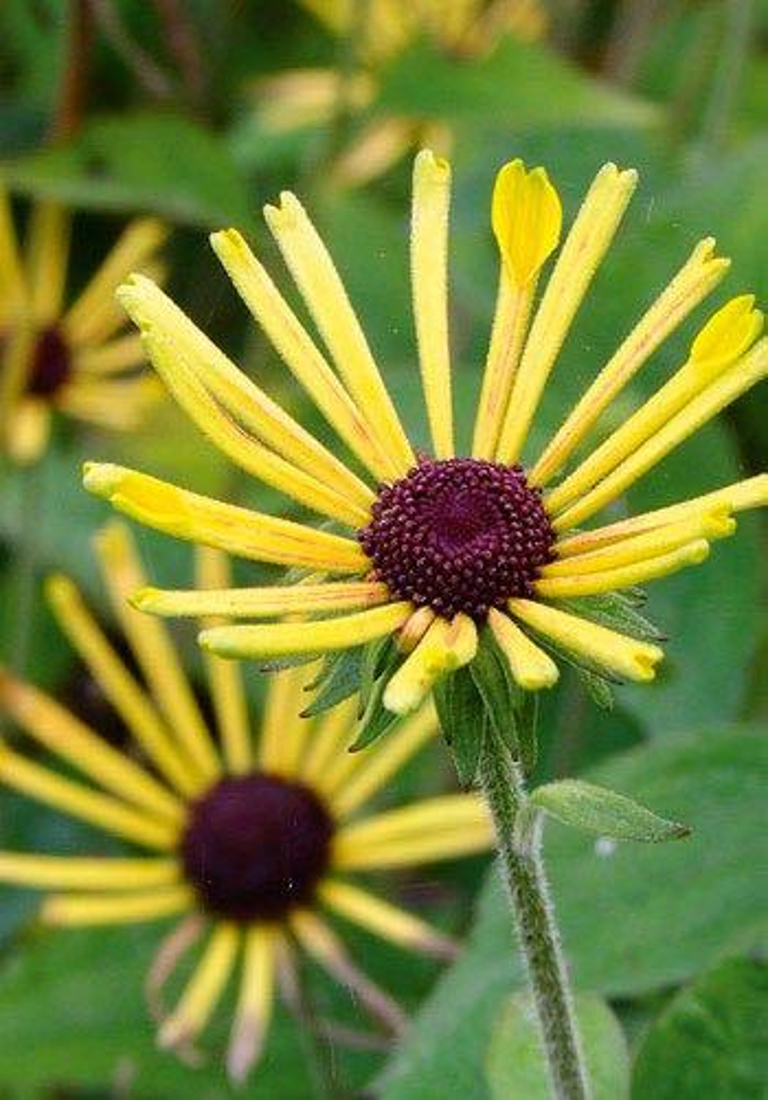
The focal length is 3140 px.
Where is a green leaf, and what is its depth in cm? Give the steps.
Position in the image: (604, 813)
Endpoints: (534, 791), (687, 835)
Size in pixels = √((687 - 534)² + (835 - 791)²) = 159 px
Actual size ≈ 1.2 cm
Depth = focal length × actual size / size in pixels = 3140 × 1.2 / 159 = 23.7 cm
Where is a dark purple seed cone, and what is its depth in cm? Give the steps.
Position in the image: (459, 536)
Endpoints: (360, 541), (551, 532)
Size in pixels = √((551 - 360)² + (541 - 532)²) = 191 px
Actual size ≈ 1.5 cm
Depth = focal length × actual size / size in pixels = 3140 × 1.5 / 191 = 24.7 cm
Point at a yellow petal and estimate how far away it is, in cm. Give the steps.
Position in the image: (433, 293)
Endpoints: (426, 150), (439, 457)
Size in pixels = √((439 - 426)² + (457 - 150)²) = 307 px
Actual size ≈ 2.5 cm
Depth = focal length × actual size / size in pixels = 3140 × 2.5 / 307 = 25.6 cm
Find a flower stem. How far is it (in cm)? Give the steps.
Position in the image: (534, 918)
Endpoints: (490, 730), (573, 1098)
Size in pixels = √((573 - 490)² + (1098 - 730)²) = 377 px
Actual size ≈ 2.9 cm
Depth = focal length × actual size / size in pixels = 3140 × 2.9 / 377 = 24.2 cm
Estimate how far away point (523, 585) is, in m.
0.245
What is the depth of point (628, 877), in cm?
30.7
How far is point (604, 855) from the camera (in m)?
0.311
